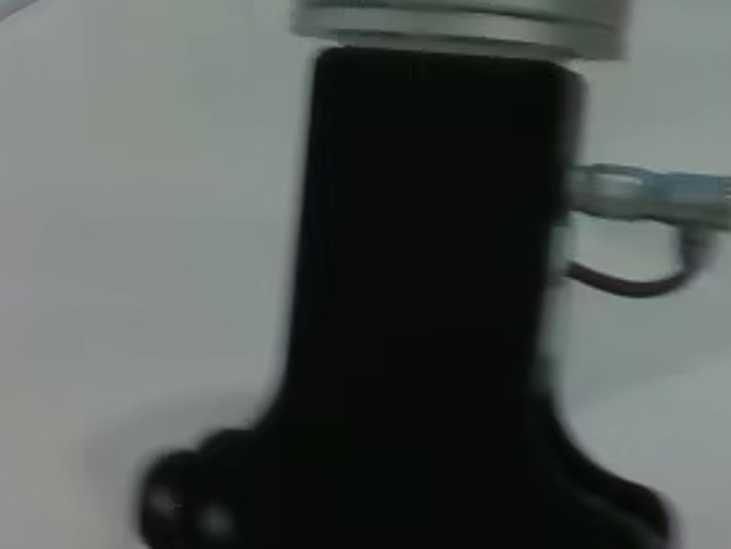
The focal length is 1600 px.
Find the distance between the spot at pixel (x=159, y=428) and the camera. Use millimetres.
Its depth is about 471 mm.
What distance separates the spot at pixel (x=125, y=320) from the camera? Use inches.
Estimated at 21.0 in.
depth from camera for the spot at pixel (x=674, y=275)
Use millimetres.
The spot at pixel (x=674, y=275) sits about 547 mm away.
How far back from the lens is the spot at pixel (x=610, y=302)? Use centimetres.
About 53.5 cm from the camera.
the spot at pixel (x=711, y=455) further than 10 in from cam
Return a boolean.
true
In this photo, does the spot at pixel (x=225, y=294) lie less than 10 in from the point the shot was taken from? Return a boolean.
false
